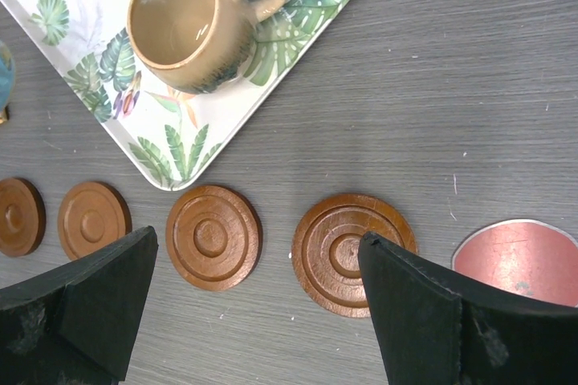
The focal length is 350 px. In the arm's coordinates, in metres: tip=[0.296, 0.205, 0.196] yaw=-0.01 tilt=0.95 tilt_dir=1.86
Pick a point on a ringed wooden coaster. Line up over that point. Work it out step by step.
Ringed wooden coaster: at (350, 214)
Going straight down, the gripper lands at: (332, 220)
Error right in the picture: about 0.016 m
Error up in the picture: about 0.005 m
Picture right, in the arm's axes = (cos(yaw), sin(yaw)) = (cos(-0.01), sin(-0.01)) = (1.000, -0.010)
Picture up, in the arm's axes = (-sin(yaw), cos(yaw)) = (0.010, 1.000)
Move = error right * picture right + error up * picture up = 0.016 * (1.000, -0.010) + 0.005 * (0.010, 1.000) = (0.016, 0.005) m
Goal = tip + move = (0.296, 0.205) + (0.016, 0.005) = (0.312, 0.210) m
Length of the move = sqrt(0.016^2 + 0.005^2) = 0.017 m
Lined up before the move (within 0.02 m)? 0.017 < 0.02, so yes
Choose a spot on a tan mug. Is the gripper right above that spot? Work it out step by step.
Tan mug: at (192, 35)
Going straight down, the gripper lands at: (332, 220)
Error right in the picture: about -0.129 m
Error up in the picture: about 0.178 m
Picture right, in the arm's axes = (cos(yaw), sin(yaw)) = (cos(-0.01), sin(-0.01)) = (1.000, -0.010)
Picture up, in the arm's axes = (-sin(yaw), cos(yaw)) = (0.010, 1.000)
Move = error right * picture right + error up * picture up = -0.129 * (1.000, -0.010) + 0.178 * (0.010, 1.000) = (-0.127, 0.179) m
Goal = tip + move = (0.296, 0.205) + (-0.127, 0.179) = (0.169, 0.384) m
Length of the move = sqrt((-0.127)^2 + 0.179^2) = 0.219 m
Lined up (within 0.02 m)? 0.219 >= 0.02, so no
